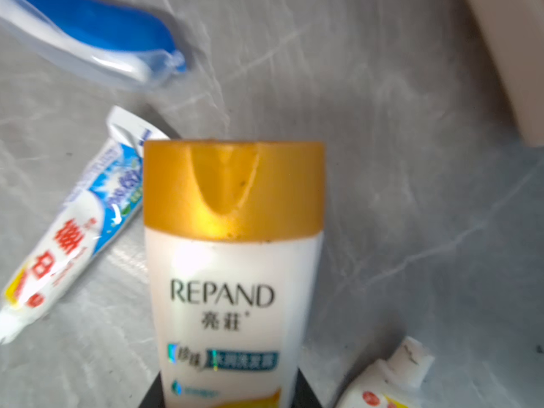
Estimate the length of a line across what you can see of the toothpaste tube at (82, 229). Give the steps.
Physical size ≈ 9.4 cm
Edges: (23, 328), (147, 122)
Size in pixels = √((147 - 23)² + (328 - 122)²) = 240 px
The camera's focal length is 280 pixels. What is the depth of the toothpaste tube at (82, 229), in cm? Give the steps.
Distance = focal length × physical size / size in pixels = 280 × 9.4 / 240 = 11.0 cm
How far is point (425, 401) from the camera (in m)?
0.122
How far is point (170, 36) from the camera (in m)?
0.103
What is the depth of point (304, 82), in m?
0.108
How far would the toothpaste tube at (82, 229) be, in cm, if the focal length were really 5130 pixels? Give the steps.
Distance = focal length × physical size / size in pixels = 5130 × 9.4 / 240 = 200.9 cm
